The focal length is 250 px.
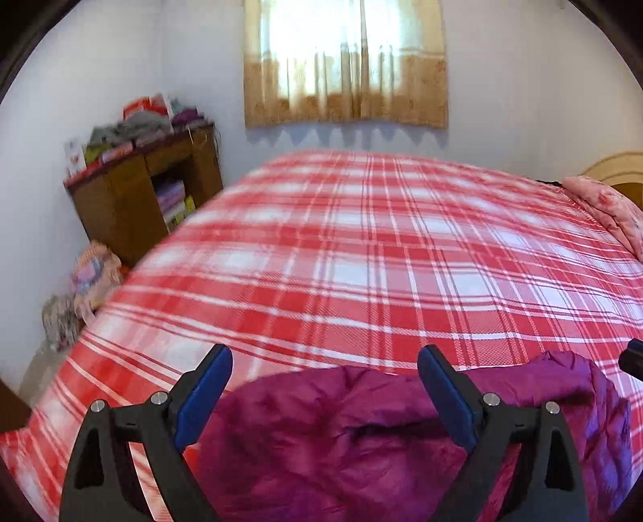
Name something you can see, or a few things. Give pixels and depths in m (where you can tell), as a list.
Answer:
- magenta puffer jacket (362, 442): 0.132 m
- wooden desk (133, 197): 1.059 m
- curtained window (346, 60)
- pink pillow (603, 209)
- red plaid bed (382, 249): 0.337 m

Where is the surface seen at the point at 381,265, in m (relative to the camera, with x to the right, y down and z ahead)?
(0.074, -0.013, 0.308)

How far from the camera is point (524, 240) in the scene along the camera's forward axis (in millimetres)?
348

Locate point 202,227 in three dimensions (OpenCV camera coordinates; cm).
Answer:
(-22.6, -9.0, 42.0)

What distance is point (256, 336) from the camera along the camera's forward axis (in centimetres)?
23.0

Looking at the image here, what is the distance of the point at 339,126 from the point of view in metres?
1.42

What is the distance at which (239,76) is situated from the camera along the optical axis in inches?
47.78

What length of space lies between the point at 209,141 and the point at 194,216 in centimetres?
152.0

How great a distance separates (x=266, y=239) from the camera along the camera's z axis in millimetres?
369

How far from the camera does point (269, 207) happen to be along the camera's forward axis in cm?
46.8

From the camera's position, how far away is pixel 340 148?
1.52 meters

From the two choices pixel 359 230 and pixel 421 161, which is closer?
pixel 359 230

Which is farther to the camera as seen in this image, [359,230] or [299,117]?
[299,117]

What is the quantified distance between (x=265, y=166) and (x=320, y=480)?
829 millimetres

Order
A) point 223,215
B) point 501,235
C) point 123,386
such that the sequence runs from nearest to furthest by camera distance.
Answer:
point 123,386 → point 501,235 → point 223,215

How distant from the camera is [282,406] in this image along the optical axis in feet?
0.48

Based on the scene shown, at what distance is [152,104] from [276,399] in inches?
84.06

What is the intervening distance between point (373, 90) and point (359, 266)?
1477mm
